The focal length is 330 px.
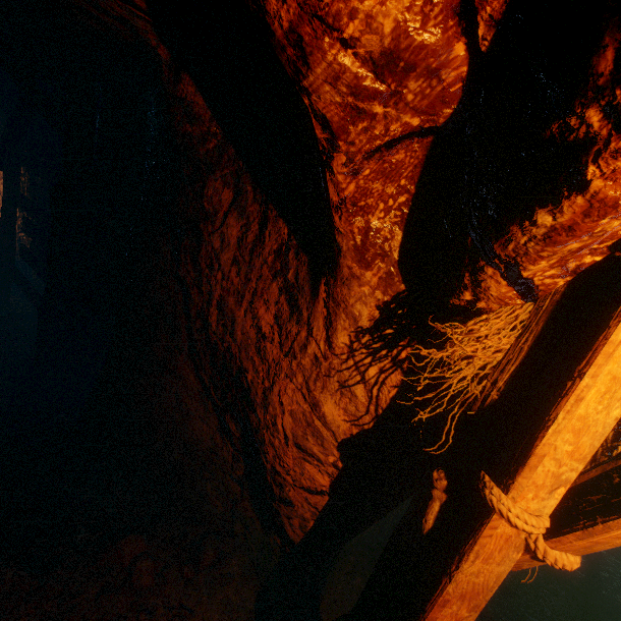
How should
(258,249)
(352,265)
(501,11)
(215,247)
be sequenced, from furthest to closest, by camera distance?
(215,247)
(258,249)
(352,265)
(501,11)

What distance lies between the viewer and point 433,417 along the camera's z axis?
6.67ft

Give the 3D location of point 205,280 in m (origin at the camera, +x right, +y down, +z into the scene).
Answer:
(-1.06, -0.30, 3.27)

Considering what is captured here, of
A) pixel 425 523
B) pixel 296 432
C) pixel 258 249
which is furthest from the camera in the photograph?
pixel 258 249

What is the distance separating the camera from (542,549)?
48.9 inches

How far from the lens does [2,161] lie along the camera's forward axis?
17.3 ft

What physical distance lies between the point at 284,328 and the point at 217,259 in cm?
102

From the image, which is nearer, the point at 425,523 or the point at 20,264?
the point at 425,523

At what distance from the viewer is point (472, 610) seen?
1.40 metres

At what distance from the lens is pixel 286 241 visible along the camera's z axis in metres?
2.64

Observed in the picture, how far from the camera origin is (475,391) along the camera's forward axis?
4.89 ft

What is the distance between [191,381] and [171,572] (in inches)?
74.3

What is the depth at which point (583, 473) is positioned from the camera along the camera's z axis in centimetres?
120

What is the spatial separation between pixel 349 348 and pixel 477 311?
94cm

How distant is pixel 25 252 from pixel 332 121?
6555 millimetres

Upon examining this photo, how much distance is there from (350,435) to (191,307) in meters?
2.12

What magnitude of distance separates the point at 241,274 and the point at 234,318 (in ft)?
1.37

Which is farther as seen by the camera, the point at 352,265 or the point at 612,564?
the point at 612,564

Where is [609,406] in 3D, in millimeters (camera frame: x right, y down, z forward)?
(1033, 334, 1131)

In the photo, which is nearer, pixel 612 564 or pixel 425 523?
pixel 425 523

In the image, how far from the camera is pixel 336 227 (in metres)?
1.87

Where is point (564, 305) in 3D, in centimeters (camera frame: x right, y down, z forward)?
(99, -2, 127)

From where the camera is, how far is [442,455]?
5.40 feet
